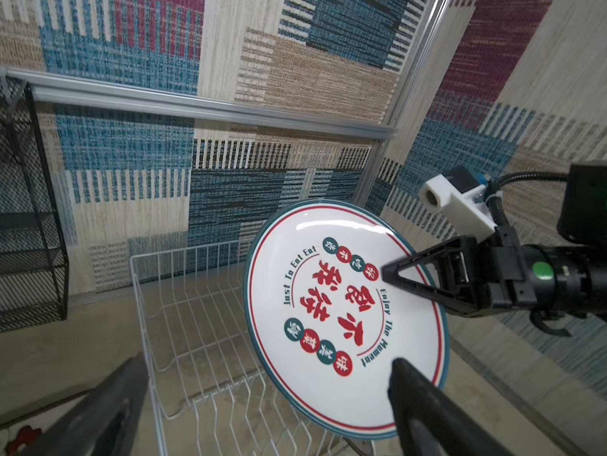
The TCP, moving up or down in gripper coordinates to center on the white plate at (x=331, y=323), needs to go 94 mm down.
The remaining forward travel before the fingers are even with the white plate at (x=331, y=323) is 112 mm.
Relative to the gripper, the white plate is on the right.
